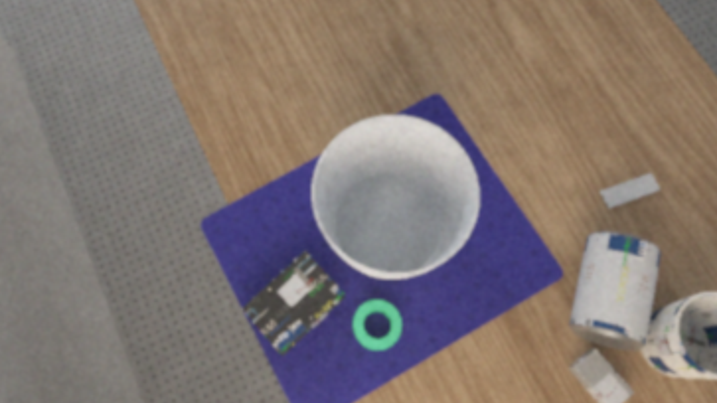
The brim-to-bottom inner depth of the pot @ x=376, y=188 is 135 mm.
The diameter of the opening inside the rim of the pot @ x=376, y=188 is 160 mm.
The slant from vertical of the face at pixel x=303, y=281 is 90°.
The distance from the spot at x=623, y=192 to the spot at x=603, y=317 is 177 mm.
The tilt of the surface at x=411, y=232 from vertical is 90°.
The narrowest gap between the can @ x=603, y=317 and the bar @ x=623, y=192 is 46 mm.
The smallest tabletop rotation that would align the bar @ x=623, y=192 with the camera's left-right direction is 20°.
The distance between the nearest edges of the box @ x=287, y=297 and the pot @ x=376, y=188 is 26 mm.
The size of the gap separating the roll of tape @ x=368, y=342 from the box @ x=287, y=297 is 21 mm.
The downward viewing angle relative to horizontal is 75°.
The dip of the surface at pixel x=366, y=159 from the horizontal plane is 81°.
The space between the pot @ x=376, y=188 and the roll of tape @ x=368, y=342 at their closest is 24 mm.
